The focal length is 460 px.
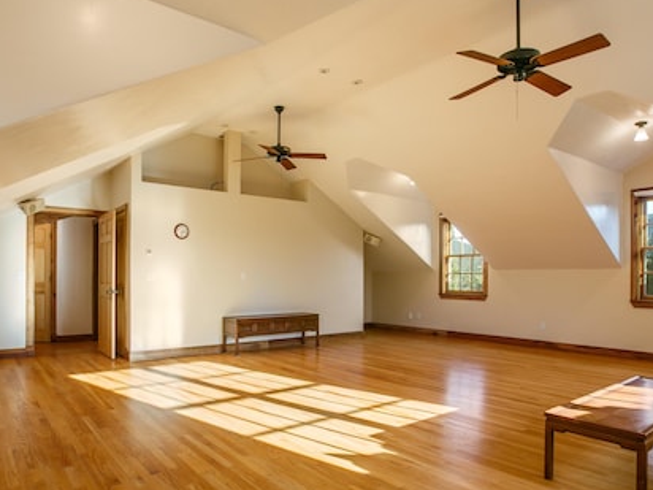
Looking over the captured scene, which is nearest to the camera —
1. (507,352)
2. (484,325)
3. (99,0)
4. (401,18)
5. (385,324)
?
(99,0)

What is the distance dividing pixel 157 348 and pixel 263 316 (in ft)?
5.36

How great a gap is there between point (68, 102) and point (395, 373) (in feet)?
14.9

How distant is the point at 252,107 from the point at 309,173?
2237 millimetres

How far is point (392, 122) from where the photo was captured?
609 centimetres

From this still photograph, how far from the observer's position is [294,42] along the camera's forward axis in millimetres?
3047

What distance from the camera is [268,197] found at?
26.5ft

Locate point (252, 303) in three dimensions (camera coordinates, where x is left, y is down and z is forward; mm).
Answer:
(1208, 968, 7493)

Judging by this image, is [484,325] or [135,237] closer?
[135,237]

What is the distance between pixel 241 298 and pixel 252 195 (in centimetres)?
173

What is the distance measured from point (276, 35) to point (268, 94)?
3.31 meters

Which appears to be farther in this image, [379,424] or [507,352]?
[507,352]

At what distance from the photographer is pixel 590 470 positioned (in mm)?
2791

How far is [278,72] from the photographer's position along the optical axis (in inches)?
143

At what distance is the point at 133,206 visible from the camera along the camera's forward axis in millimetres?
6429

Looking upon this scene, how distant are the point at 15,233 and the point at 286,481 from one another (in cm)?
575

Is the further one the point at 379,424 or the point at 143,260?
the point at 143,260

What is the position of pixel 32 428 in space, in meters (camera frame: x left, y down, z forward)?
(2.26, 1.41, 3.42)

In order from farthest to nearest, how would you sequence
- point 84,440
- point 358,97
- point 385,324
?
point 385,324, point 358,97, point 84,440

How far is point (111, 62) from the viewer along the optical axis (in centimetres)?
218

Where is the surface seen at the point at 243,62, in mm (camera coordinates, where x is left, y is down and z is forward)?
(516, -1112, 2930)

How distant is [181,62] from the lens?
229 centimetres

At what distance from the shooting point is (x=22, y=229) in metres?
6.41
